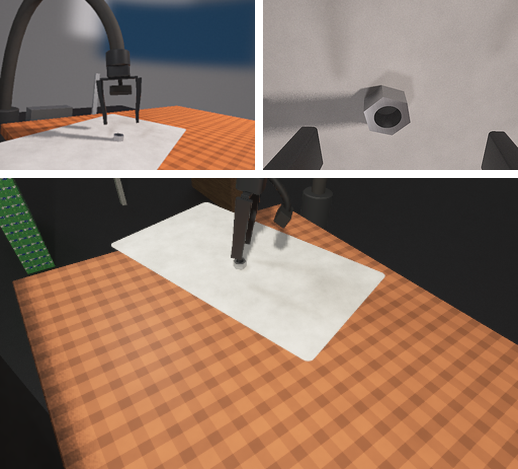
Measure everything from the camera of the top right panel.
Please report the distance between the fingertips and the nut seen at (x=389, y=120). Around 0.039 m.
